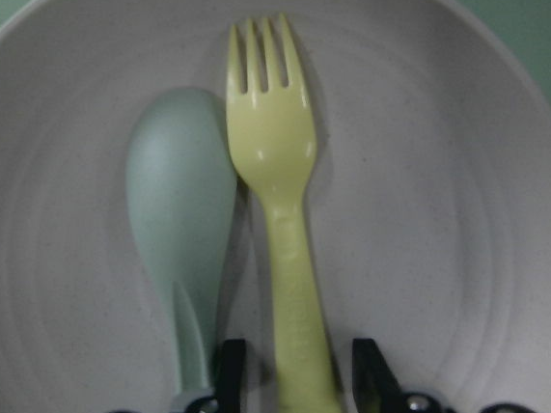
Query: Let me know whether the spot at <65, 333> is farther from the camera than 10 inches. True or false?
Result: False.
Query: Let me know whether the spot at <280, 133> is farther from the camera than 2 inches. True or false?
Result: True.
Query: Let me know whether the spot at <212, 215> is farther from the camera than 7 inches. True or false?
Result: False.
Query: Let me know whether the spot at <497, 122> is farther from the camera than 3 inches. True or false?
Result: True.
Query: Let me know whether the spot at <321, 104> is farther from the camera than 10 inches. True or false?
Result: False.
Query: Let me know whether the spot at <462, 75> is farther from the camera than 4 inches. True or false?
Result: True.
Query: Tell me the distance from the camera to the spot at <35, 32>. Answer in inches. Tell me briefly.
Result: Roughly 4.6 inches from the viewpoint.
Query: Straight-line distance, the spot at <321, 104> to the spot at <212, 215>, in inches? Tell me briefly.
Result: About 1.9 inches.
